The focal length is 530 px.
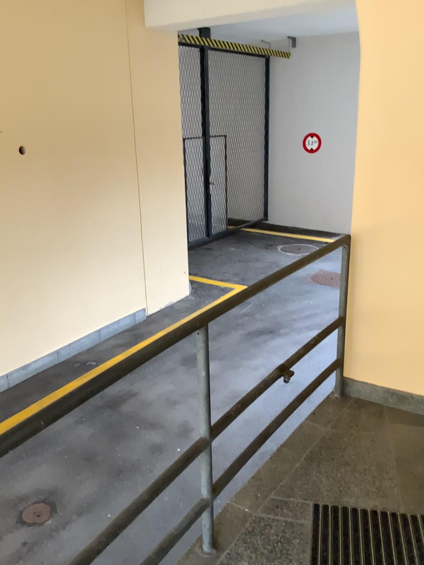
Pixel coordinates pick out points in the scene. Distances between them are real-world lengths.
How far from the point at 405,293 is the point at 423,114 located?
89 centimetres

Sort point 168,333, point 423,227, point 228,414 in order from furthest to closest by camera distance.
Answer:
point 423,227 → point 228,414 → point 168,333

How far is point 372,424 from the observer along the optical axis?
9.09ft

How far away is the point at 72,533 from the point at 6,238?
2.77 meters

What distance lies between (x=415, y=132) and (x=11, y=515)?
3.30 meters

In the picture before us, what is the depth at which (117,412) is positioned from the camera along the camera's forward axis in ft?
15.3

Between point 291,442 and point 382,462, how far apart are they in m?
0.43

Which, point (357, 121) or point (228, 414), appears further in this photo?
point (357, 121)

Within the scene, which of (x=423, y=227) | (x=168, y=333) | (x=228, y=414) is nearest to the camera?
(x=168, y=333)

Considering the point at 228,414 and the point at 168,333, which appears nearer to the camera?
the point at 168,333

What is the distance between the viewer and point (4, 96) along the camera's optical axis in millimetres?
4652

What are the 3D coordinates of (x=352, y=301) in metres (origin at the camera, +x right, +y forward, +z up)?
(0.77, 2.93, -0.10)

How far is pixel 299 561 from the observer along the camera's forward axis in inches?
75.8

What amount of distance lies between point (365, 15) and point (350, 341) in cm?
167

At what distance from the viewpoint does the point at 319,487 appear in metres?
2.31

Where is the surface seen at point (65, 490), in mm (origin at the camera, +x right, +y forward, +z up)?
(-1008, 3666, -1425)

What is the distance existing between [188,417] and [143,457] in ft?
2.21

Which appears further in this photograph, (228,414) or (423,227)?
(423,227)

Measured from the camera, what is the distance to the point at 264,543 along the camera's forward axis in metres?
2.02

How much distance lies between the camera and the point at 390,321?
9.39ft

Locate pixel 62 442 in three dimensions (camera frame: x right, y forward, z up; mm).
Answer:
(-1182, 4227, -1265)

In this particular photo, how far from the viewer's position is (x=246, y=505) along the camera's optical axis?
87.8 inches

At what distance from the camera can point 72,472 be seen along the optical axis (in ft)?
12.7
